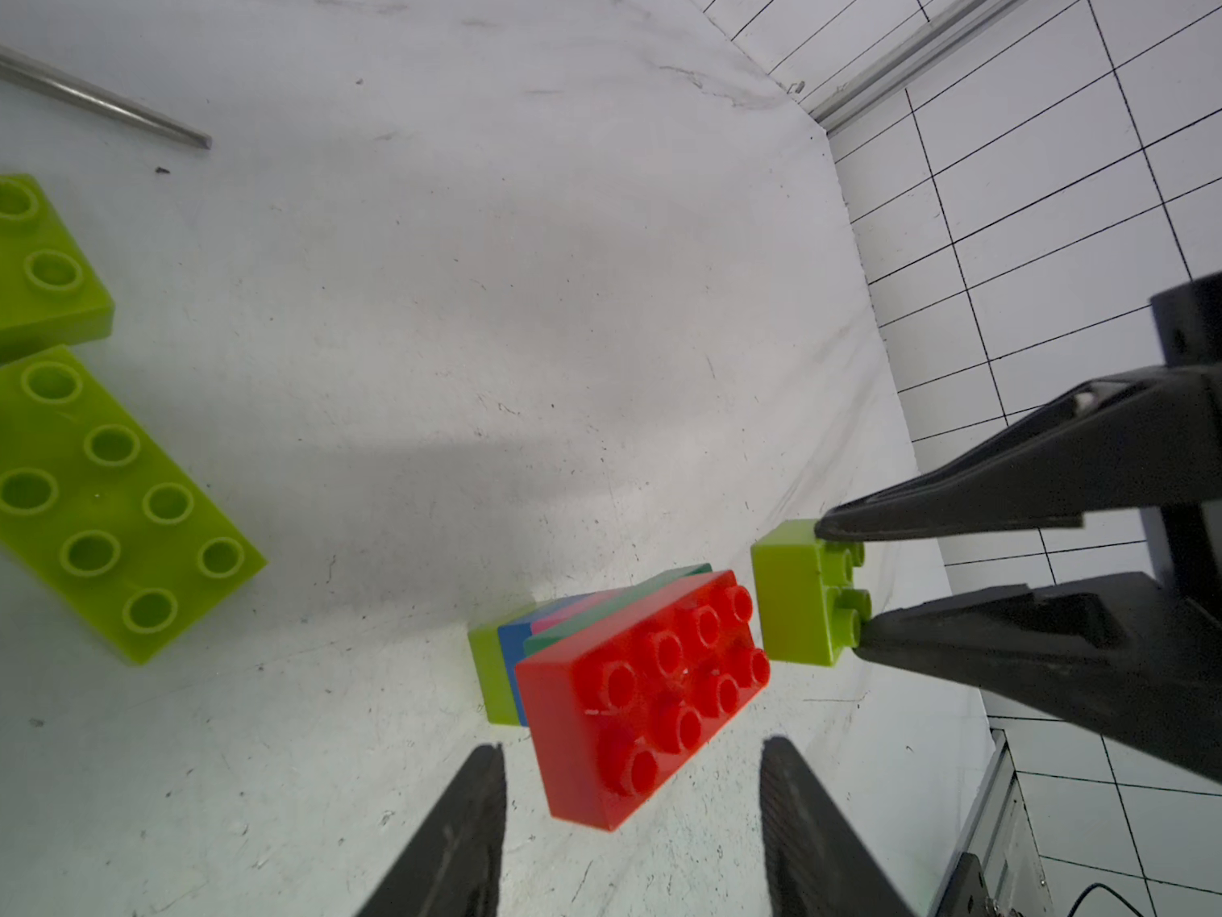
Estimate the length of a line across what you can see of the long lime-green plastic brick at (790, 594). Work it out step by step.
Physical size ≈ 2.5 cm
Endpoints: (757, 599), (851, 587)
Size in pixels = √((851 - 757)² + (599 - 587)²) = 95 px
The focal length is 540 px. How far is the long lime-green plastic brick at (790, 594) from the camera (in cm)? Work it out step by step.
Distance from the camera = focal length × physical size / size in pixels = 540 × 2.5 / 95 = 14.2 cm
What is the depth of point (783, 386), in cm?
42.8
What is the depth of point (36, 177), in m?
0.136
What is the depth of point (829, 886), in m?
0.063
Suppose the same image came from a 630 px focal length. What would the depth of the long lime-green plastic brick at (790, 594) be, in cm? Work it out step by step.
Distance from the camera = focal length × physical size / size in pixels = 630 × 2.5 / 95 = 16.6 cm
